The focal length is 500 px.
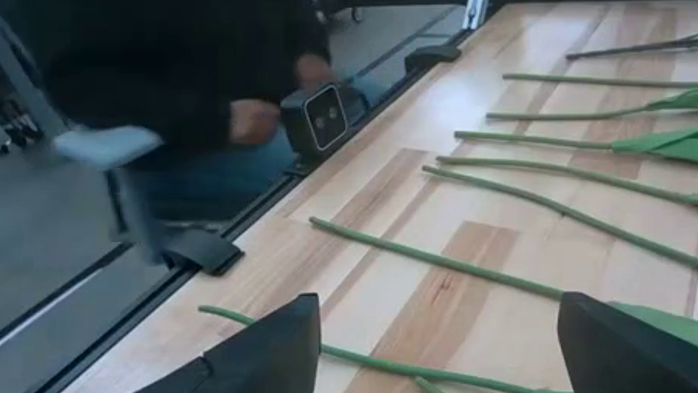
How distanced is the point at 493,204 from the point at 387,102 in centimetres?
20.5

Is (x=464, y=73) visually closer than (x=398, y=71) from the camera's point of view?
Yes

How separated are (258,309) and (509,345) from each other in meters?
0.143

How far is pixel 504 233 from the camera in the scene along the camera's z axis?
0.296 metres

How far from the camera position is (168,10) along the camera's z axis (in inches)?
22.56

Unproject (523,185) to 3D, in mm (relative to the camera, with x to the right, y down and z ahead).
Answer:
(119, -7, 332)

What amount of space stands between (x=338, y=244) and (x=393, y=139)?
138mm

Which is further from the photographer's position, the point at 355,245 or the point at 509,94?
the point at 509,94

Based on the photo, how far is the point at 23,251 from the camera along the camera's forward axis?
1.739 meters

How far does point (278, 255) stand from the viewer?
0.329 metres

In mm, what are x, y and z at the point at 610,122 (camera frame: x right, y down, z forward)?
(204, -58, 374)

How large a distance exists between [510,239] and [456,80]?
0.836 ft

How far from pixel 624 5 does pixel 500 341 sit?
0.534m

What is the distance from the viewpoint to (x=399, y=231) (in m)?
0.320

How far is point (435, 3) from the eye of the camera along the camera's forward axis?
75.6 centimetres

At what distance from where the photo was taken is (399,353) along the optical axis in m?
0.241

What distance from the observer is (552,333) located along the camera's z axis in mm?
229

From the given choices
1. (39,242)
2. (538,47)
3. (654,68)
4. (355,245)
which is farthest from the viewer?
(39,242)

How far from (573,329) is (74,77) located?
0.601 meters

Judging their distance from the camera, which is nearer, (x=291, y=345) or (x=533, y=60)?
(x=291, y=345)

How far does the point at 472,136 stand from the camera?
1.317ft

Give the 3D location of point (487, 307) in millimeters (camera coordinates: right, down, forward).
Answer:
(72, 58, 252)

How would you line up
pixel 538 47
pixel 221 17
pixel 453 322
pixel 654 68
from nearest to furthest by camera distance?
pixel 453 322 → pixel 654 68 → pixel 538 47 → pixel 221 17
